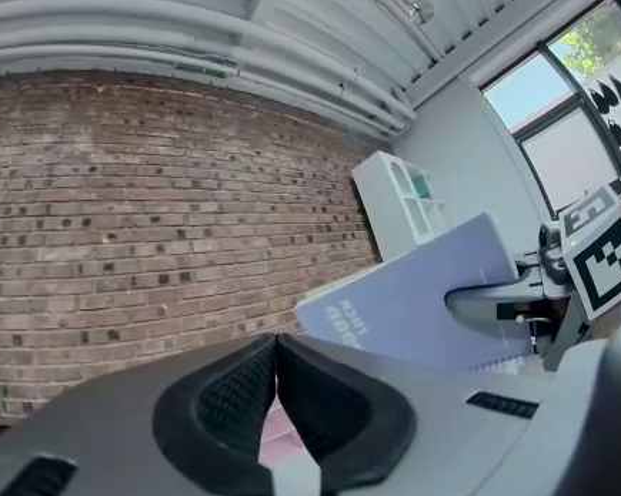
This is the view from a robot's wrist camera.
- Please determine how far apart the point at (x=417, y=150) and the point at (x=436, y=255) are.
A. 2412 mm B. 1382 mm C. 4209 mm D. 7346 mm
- A
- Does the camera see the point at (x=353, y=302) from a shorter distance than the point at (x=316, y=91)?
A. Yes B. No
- A
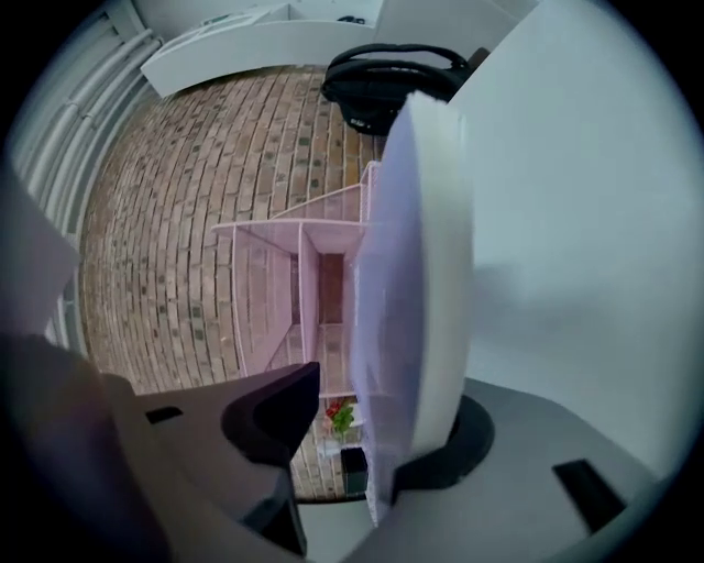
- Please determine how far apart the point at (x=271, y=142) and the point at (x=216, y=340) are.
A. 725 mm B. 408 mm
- A
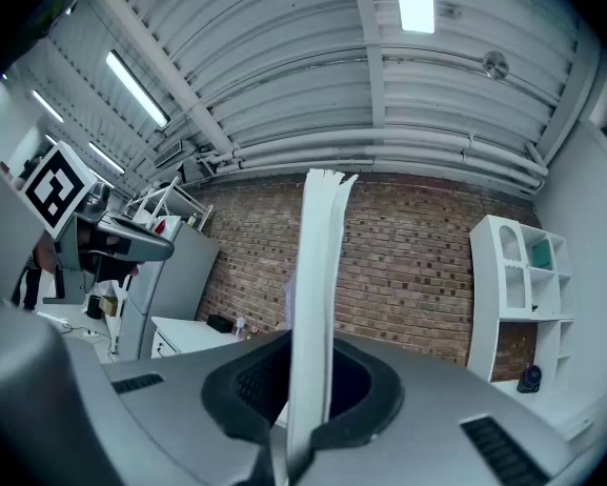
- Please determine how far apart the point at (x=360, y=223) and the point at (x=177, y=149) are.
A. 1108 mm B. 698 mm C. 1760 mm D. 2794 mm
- D
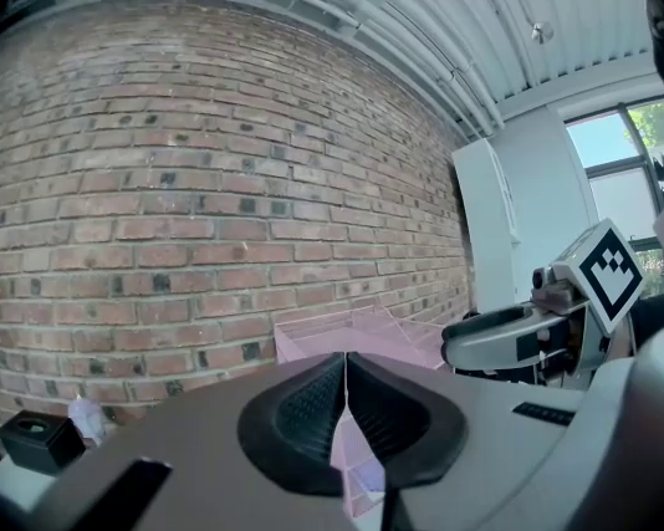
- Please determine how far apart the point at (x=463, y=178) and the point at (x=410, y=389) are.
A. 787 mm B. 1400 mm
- B
